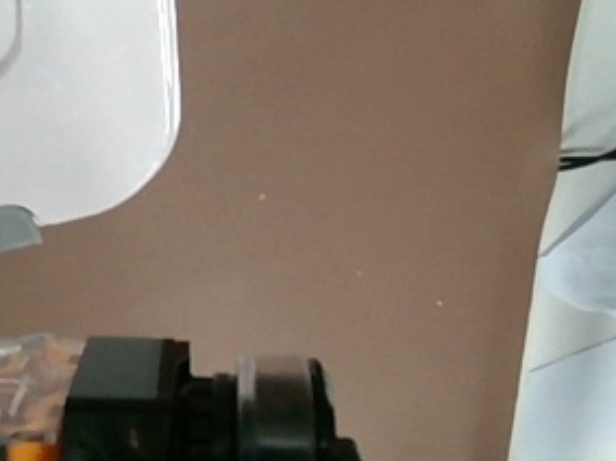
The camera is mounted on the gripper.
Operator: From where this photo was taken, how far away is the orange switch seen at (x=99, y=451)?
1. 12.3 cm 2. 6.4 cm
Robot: 1. 12.3 cm
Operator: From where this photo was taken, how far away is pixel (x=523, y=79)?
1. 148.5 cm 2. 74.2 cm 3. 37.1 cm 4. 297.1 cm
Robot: 2. 74.2 cm
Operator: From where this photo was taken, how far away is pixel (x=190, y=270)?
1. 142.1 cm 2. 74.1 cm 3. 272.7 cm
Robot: 2. 74.1 cm
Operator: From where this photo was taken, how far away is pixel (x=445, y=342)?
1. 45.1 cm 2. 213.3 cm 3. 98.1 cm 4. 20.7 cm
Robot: 3. 98.1 cm
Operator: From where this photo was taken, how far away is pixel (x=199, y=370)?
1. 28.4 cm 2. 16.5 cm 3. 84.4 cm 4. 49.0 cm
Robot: 3. 84.4 cm
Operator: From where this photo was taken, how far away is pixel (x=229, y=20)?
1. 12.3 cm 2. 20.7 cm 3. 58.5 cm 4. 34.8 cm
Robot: 3. 58.5 cm
